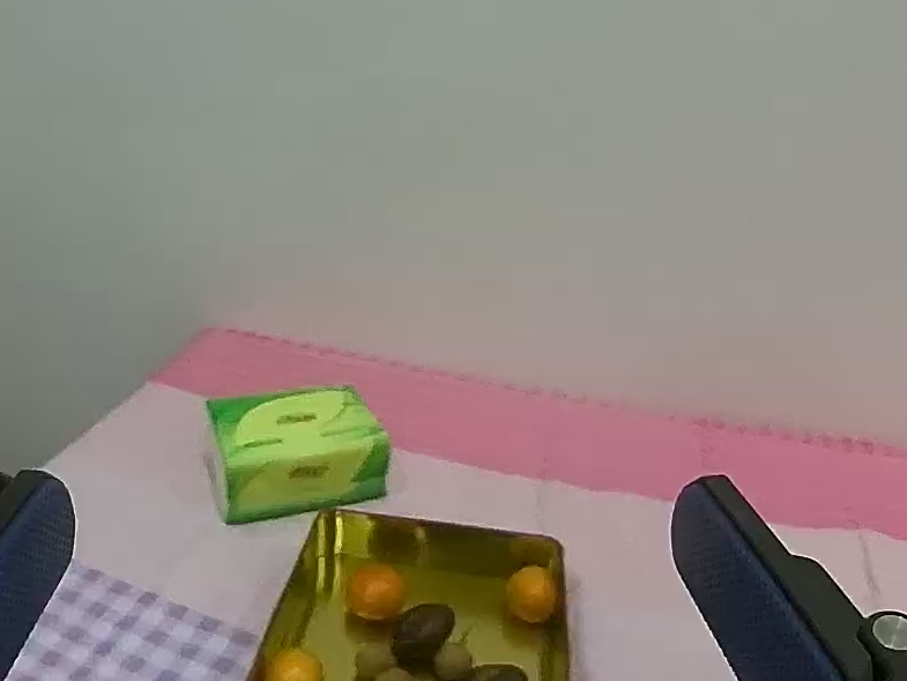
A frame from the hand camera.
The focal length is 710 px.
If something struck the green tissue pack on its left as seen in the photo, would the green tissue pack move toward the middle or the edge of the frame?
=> The middle
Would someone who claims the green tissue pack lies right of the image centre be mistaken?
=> Yes
